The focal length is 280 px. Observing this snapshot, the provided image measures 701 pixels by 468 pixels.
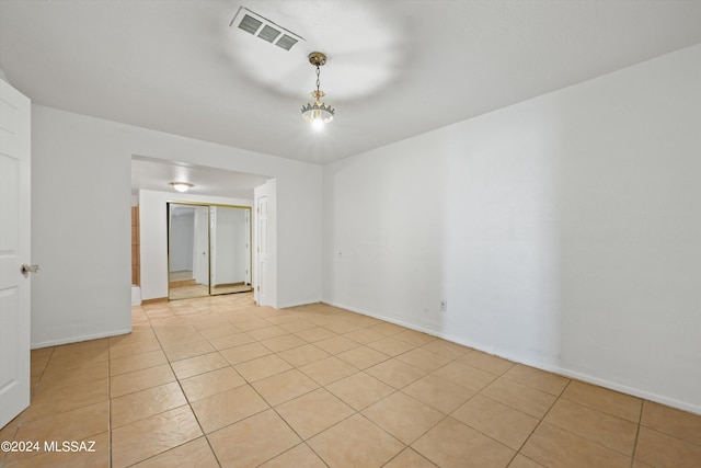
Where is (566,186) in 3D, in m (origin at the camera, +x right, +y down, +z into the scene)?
(2.03, -0.44, 2.64)

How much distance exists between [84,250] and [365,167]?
390cm

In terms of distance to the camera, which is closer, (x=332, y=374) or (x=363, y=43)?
(x=363, y=43)

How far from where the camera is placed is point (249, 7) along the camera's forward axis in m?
1.73

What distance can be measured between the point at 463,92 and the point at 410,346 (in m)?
2.80

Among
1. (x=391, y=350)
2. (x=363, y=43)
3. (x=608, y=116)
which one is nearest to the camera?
(x=363, y=43)

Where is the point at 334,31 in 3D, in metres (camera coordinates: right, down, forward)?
(-0.11, -1.39, 1.93)

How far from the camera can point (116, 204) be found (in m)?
3.57

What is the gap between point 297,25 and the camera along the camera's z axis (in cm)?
188

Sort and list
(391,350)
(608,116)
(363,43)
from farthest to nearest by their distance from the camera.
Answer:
1. (391,350)
2. (608,116)
3. (363,43)

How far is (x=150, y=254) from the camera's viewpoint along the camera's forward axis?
19.9 feet

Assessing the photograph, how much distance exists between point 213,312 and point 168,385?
8.61ft

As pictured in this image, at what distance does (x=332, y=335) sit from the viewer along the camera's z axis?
366 cm

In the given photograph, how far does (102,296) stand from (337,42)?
3941 mm

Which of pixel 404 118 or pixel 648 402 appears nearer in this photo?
pixel 648 402

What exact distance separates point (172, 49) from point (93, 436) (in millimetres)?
2726

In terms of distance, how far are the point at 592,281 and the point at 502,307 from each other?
0.83 meters

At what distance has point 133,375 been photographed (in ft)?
8.46

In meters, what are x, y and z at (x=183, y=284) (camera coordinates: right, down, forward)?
(-4.72, 1.42, 7.95)

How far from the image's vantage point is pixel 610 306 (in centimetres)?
241

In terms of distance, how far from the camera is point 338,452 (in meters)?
1.68

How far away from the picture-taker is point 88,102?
303 centimetres

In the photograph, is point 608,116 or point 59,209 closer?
point 608,116
